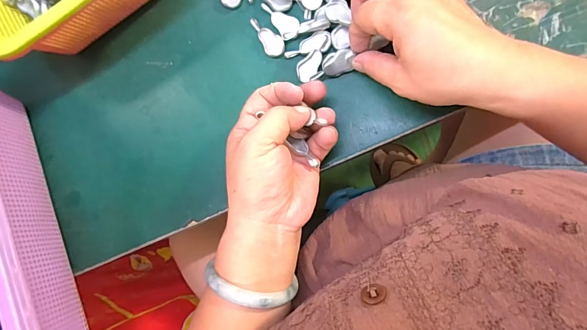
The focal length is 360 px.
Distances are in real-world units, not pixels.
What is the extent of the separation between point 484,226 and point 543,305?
0.046m

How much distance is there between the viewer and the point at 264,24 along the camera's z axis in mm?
318

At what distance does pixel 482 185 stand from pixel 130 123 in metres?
0.302

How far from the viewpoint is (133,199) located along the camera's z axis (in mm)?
336

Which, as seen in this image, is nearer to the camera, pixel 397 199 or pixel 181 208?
pixel 397 199

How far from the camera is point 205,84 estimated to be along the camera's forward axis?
1.081 feet

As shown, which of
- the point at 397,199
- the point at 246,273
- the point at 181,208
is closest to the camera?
the point at 246,273

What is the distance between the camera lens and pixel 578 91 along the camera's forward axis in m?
0.205

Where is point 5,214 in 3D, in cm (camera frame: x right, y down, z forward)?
(-21.1, 3.7, 27.3)

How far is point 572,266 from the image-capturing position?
135 mm

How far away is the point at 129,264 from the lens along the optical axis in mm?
669

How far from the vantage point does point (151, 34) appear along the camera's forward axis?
0.351 meters

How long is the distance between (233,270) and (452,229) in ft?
0.470

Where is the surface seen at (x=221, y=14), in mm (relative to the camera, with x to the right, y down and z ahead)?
(-66, -138, 331)

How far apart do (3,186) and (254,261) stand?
209mm

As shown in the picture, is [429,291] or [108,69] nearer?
[429,291]

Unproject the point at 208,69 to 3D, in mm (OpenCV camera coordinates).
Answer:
(-77, -87, 330)

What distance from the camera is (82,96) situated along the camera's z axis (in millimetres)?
356

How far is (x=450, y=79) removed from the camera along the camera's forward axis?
22.3cm

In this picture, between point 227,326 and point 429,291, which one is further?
point 227,326

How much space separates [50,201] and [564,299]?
40.1 centimetres

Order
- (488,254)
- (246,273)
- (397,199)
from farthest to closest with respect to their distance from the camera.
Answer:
1. (397,199)
2. (246,273)
3. (488,254)

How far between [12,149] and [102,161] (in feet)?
0.224
